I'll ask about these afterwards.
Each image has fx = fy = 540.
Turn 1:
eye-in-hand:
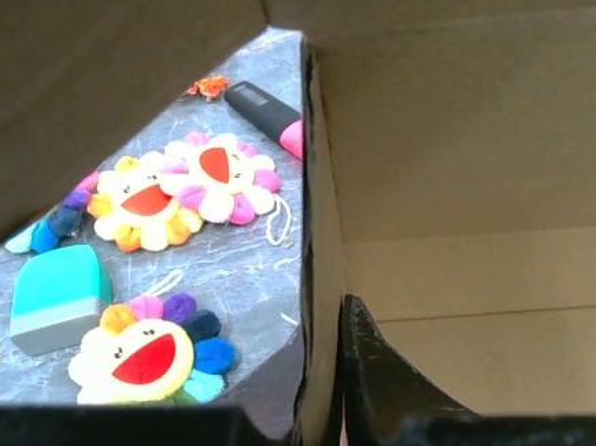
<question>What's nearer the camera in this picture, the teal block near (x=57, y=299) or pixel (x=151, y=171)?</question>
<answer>the teal block near (x=57, y=299)</answer>
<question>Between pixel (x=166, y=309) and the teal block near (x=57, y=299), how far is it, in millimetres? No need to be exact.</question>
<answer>~55mm</answer>
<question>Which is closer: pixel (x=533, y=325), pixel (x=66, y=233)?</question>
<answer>pixel (x=533, y=325)</answer>
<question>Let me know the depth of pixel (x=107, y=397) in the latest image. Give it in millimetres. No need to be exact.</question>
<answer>~239mm</answer>
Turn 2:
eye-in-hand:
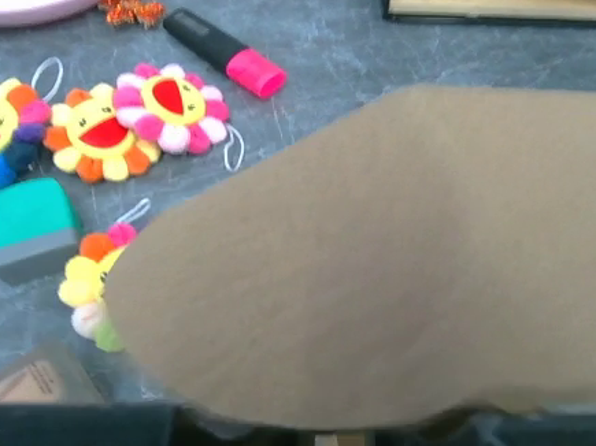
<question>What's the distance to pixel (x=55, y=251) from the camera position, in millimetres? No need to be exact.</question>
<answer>~288mm</answer>
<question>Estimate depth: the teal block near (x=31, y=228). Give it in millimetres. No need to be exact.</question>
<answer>~294mm</answer>
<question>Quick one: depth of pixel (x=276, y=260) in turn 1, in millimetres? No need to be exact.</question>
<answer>~301mm</answer>
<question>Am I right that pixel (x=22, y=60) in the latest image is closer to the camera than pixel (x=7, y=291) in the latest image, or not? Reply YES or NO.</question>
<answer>NO</answer>
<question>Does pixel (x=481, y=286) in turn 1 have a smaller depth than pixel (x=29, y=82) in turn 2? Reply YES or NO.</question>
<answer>YES</answer>
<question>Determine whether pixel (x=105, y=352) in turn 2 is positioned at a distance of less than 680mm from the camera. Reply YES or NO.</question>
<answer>YES</answer>
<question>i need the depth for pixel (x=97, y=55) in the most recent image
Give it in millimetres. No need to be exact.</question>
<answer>~397mm</answer>
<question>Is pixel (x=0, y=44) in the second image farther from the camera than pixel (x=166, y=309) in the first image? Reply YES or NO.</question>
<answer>YES</answer>
